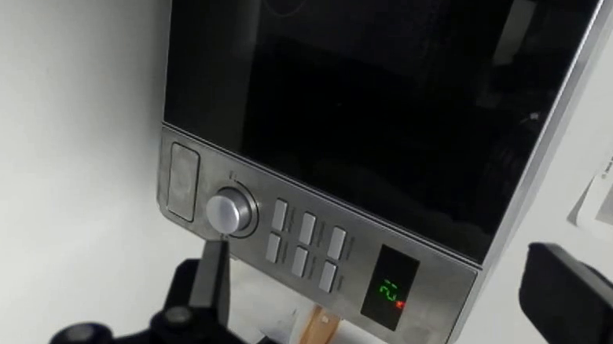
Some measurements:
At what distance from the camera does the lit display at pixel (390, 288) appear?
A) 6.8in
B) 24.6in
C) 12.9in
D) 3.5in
C) 12.9in
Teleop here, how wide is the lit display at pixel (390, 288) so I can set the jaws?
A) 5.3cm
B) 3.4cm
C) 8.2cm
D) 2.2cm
D) 2.2cm
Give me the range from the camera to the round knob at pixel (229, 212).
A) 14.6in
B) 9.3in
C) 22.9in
A) 14.6in
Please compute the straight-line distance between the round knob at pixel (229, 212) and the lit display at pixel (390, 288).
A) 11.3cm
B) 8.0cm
A) 11.3cm
